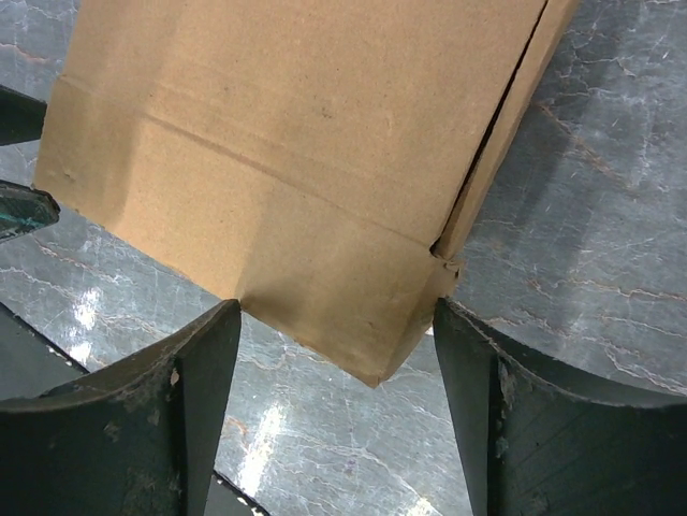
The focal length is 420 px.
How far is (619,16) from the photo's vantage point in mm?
151

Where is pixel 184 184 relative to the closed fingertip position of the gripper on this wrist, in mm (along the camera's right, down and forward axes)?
(-57, -46, 8)

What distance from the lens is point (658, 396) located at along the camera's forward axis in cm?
6.7

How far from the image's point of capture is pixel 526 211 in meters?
0.17

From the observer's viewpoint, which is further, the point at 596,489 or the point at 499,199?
the point at 499,199

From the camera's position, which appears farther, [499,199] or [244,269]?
[499,199]

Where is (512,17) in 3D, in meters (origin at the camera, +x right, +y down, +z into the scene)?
(0.048, -0.068, 0.117)

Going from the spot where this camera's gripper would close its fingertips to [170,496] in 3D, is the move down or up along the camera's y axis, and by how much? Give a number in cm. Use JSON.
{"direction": "down", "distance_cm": 3.2}

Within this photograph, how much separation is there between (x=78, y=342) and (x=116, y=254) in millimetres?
78

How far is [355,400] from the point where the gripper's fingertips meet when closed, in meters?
0.08

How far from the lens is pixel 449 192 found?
129 millimetres

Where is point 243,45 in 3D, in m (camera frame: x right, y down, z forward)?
(-0.034, -0.074, 0.145)

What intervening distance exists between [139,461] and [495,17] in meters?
0.14

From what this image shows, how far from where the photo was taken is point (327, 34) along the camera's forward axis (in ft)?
0.44

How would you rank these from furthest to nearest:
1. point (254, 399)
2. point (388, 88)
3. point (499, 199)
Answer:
point (254, 399) → point (499, 199) → point (388, 88)

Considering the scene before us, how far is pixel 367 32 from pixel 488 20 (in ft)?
0.12

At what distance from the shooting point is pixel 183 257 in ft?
0.53

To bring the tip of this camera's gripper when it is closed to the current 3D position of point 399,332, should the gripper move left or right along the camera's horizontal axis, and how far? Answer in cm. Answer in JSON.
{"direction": "right", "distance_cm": 2.1}

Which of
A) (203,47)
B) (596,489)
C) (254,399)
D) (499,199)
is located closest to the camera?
(596,489)

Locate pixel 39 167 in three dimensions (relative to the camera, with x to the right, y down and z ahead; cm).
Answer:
(-13.4, -4.0, 18.3)

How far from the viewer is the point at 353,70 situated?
0.436ft

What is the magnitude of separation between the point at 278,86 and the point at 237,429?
194 millimetres

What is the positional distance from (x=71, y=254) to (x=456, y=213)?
264 millimetres

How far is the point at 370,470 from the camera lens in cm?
21.6

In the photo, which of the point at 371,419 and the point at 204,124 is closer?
the point at 204,124

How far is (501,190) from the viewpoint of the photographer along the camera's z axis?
17.4 centimetres

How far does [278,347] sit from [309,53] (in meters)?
0.15
